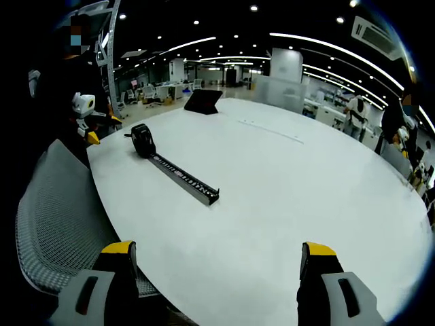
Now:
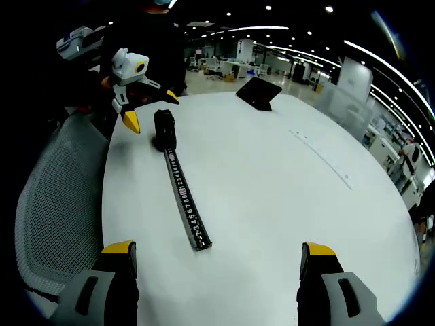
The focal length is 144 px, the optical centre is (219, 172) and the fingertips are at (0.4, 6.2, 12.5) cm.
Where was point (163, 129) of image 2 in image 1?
[145, 138]
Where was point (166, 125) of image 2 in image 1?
[145, 134]
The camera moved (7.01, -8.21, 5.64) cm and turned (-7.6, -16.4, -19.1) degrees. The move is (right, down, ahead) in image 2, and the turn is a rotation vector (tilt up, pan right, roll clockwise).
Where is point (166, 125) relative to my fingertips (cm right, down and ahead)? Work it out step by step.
Match in image 1: (145, 134)
Lens distortion: too large to triangulate
Estimated depth ≈ 29.7 cm
Right of the camera ≈ -11.8 cm
Down from the camera ≈ -10.6 cm
Offset = (right, down, depth) − fingertips = (-11.8, -10.6, 29.7) − (0.4, 6.2, 12.5) = (-12.2, -16.8, 17.2) cm
Would the fingertips close on that exact spot? no
